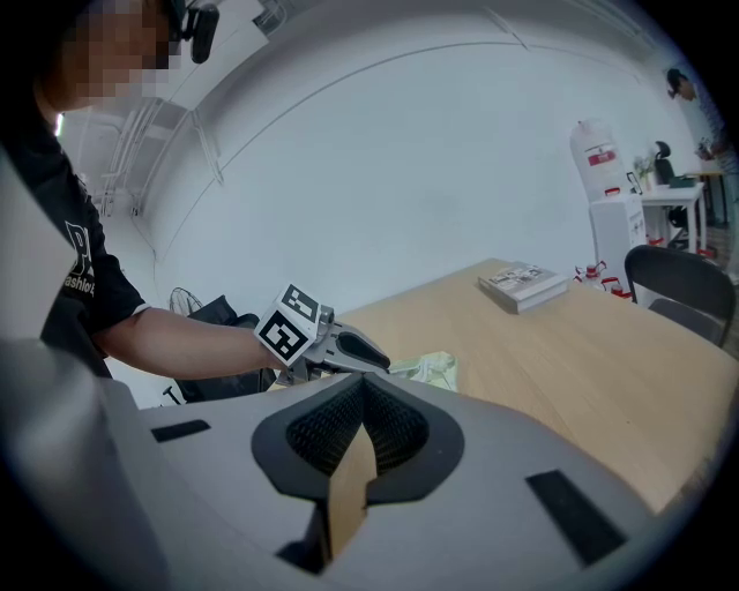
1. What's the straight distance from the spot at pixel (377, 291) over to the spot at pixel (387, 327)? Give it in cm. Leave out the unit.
39.9
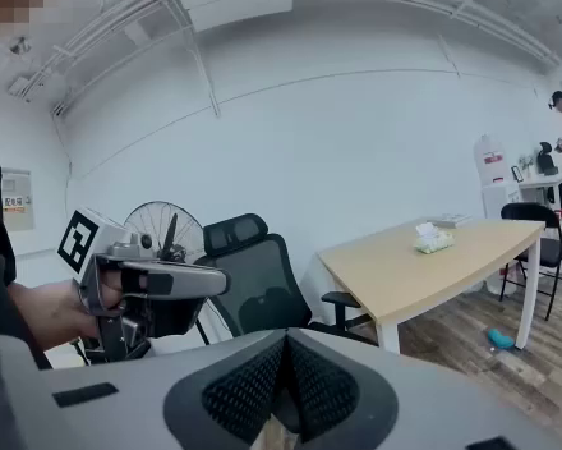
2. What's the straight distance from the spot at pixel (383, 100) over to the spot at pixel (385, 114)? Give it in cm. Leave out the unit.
14.8
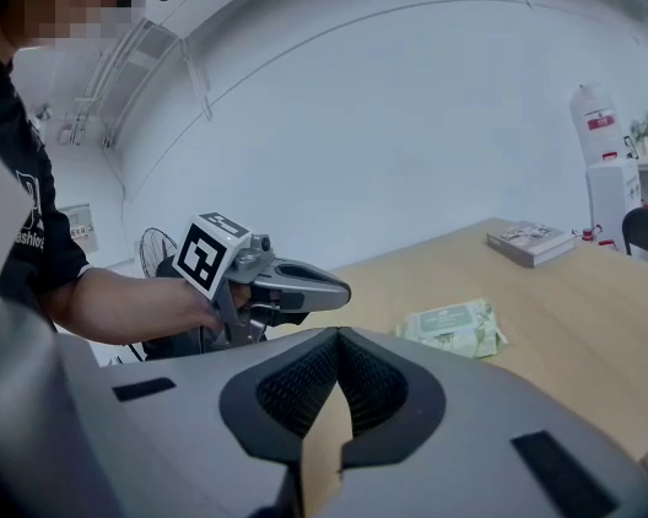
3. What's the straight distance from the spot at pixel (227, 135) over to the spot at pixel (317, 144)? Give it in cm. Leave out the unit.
67.6
